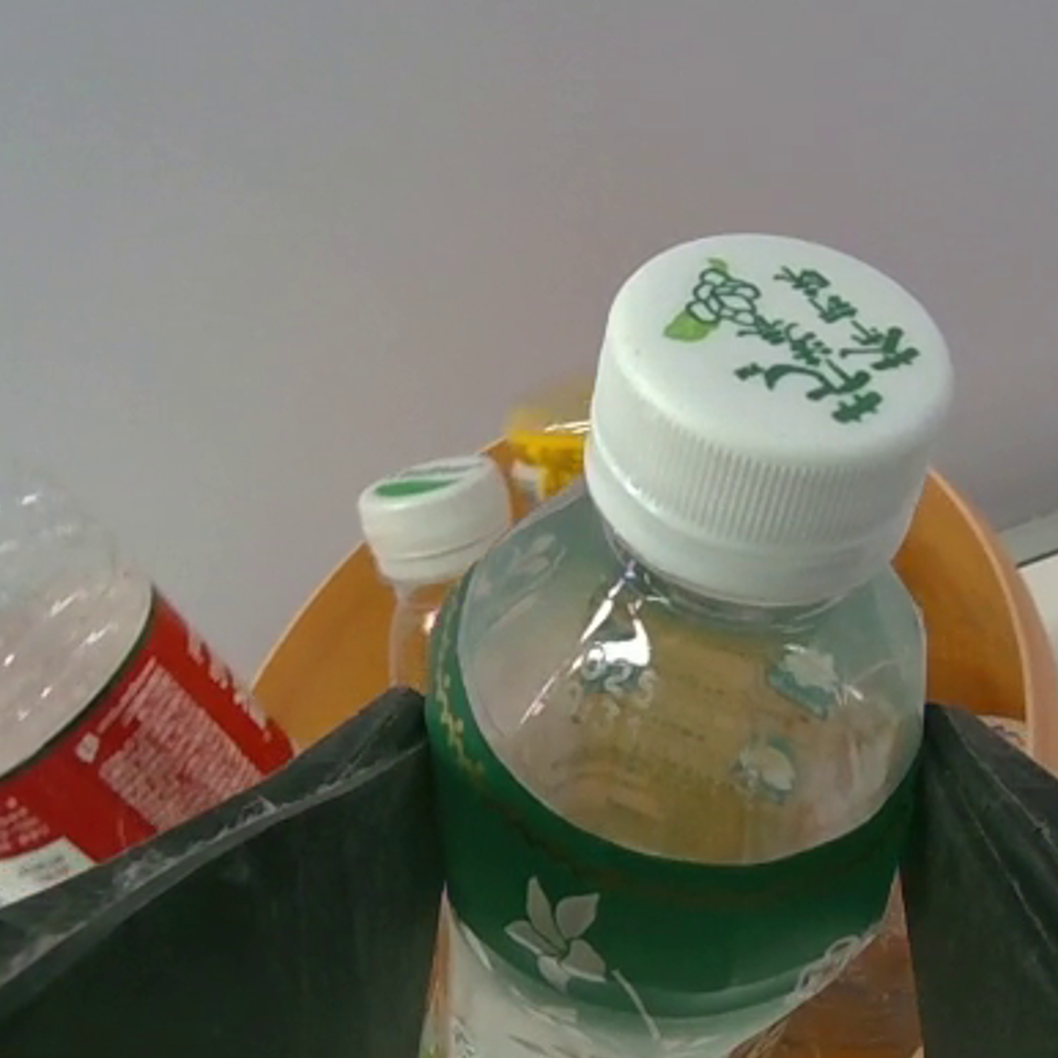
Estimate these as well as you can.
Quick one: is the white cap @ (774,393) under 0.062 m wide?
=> Yes
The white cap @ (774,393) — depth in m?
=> About 0.096 m
